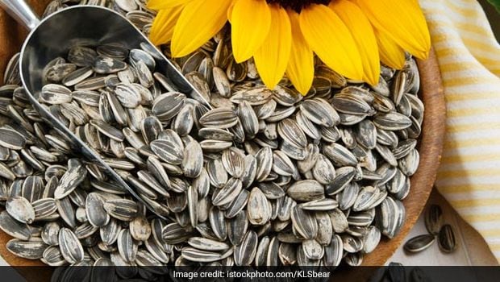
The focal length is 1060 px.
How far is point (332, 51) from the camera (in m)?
0.399
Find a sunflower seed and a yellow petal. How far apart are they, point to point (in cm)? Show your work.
Sunflower seed: at (70, 246), depth ≈ 38.9 cm
Yellow petal: at (275, 48), depth ≈ 39.7 cm
Offset across the image ≈ 10.5 cm
Depth offset = 39.7 − 38.9 = 0.8 cm
Total distance = √(offset across the image² + depth offset²) = √(10.5² + 0.8²) = 10.5 cm
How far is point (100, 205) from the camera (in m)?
0.392
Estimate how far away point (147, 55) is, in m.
0.407
